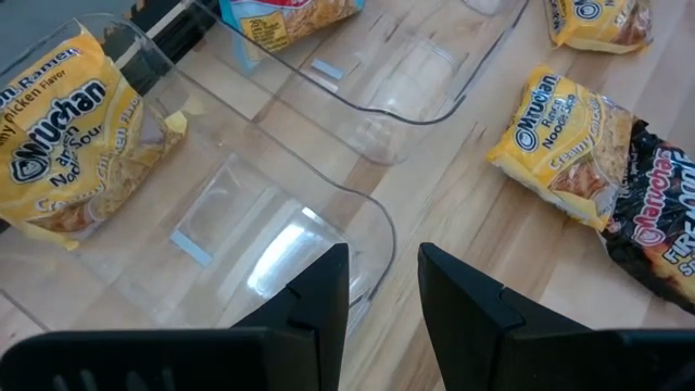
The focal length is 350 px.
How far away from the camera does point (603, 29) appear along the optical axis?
1.172ft

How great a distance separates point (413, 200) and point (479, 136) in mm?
97

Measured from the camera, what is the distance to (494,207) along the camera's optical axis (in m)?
0.327

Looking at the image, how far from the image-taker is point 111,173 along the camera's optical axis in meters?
0.257

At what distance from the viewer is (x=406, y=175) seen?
32.8 cm

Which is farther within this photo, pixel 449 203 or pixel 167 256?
pixel 449 203

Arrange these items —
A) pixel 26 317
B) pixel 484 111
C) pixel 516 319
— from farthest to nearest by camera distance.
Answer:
pixel 484 111, pixel 26 317, pixel 516 319

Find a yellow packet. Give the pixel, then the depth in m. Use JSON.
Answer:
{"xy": [75, 137], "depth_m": 0.223}

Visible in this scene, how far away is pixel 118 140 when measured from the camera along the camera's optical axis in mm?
250

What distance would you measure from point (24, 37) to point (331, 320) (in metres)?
0.417

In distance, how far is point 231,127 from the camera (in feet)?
1.072

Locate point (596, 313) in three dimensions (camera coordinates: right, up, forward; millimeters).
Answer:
(217, -101, 307)

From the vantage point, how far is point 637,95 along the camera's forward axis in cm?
37.4

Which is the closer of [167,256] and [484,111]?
[167,256]

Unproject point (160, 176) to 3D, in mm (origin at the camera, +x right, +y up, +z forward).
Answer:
(-167, 20, 307)

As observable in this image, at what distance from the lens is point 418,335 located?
29.0 centimetres

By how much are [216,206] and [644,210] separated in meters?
0.363

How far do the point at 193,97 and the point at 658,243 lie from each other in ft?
1.395
